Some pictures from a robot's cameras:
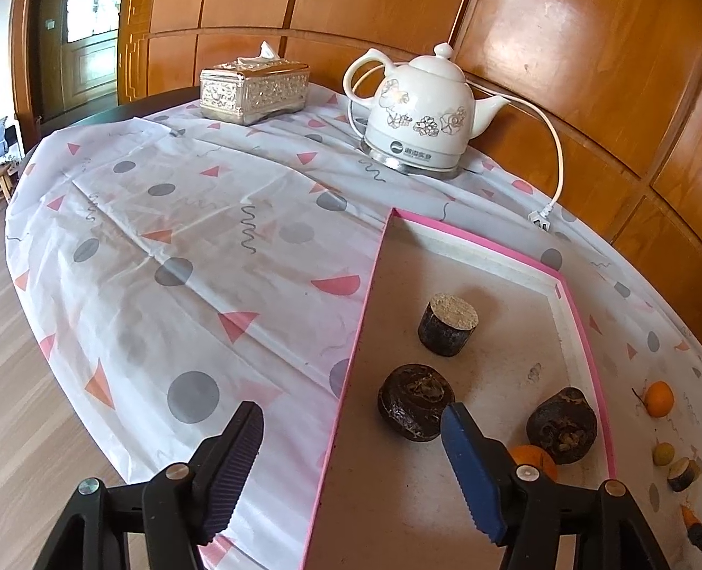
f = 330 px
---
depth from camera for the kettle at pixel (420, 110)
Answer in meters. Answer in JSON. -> {"value_m": 0.363}
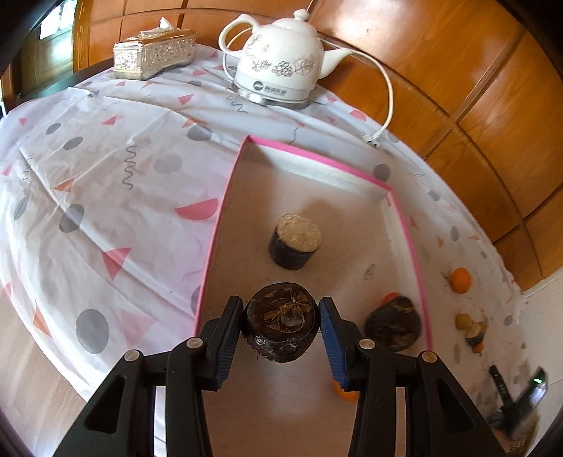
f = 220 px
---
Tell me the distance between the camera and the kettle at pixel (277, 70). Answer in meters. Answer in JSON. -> {"value_m": 0.254}
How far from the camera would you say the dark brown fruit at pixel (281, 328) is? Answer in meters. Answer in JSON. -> {"value_m": 0.099}
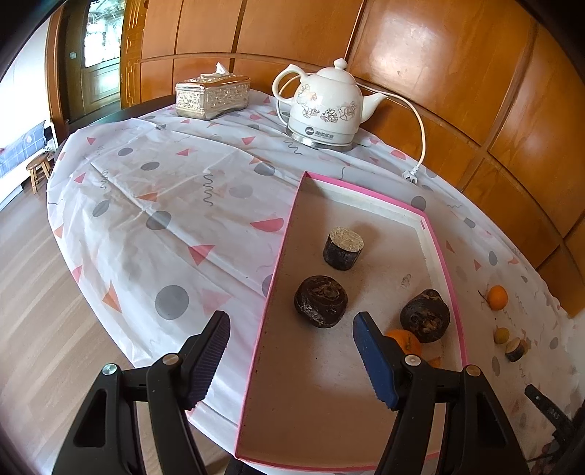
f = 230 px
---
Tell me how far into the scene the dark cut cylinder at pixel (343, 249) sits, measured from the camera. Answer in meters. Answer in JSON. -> {"value_m": 0.196}
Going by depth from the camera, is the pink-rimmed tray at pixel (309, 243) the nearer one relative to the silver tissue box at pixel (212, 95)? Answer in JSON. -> {"value": true}
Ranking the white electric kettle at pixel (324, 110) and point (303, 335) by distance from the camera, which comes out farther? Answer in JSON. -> {"value": "white electric kettle at pixel (324, 110)"}
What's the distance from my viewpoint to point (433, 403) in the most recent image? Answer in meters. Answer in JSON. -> {"value_m": 0.048}
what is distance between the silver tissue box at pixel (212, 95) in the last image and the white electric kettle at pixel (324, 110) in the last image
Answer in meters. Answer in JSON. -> {"value_m": 0.254}
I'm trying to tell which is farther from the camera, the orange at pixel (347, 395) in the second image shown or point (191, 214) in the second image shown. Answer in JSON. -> {"value": "point (191, 214) in the second image shown"}
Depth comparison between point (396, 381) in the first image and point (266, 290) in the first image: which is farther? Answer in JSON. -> {"value": "point (266, 290) in the first image"}
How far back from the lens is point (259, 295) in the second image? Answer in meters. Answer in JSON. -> {"value_m": 0.109}
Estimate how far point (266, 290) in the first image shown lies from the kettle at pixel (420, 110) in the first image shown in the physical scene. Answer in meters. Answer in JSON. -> {"value_m": 0.305}
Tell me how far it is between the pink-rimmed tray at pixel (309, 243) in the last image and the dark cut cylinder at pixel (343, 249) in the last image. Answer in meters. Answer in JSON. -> {"value_m": 0.043}
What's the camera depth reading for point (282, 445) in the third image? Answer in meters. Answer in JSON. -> {"value_m": 0.110}
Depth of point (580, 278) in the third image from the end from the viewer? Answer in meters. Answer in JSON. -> {"value_m": 0.326}
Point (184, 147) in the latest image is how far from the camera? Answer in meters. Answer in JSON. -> {"value_m": 0.322}
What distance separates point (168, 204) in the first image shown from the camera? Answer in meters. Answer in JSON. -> {"value_m": 0.271}
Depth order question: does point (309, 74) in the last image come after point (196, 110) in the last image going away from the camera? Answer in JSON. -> {"value": false}
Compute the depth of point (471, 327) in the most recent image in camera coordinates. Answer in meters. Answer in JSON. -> {"value_m": 0.207}
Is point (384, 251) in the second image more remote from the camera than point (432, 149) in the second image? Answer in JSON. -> {"value": false}
